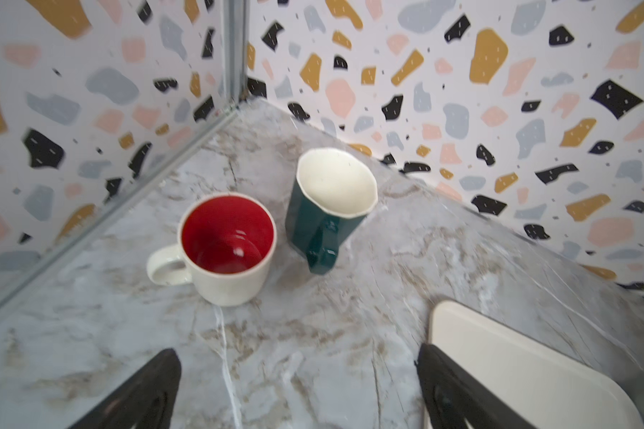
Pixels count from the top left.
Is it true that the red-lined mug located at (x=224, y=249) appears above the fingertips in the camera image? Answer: Yes.
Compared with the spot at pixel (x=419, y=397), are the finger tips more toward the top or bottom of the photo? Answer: The finger tips are closer to the top edge than the spot at pixel (x=419, y=397).
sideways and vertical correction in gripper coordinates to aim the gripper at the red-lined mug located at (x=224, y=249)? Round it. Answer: It's 9 cm left and 6 cm down in the gripper's frame.
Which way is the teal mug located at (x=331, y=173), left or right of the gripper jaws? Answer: Confirmed: right.
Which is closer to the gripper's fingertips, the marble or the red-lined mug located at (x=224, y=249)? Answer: Should be the marble.
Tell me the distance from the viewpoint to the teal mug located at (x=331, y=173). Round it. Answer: Roughly 27 cm from the viewpoint.
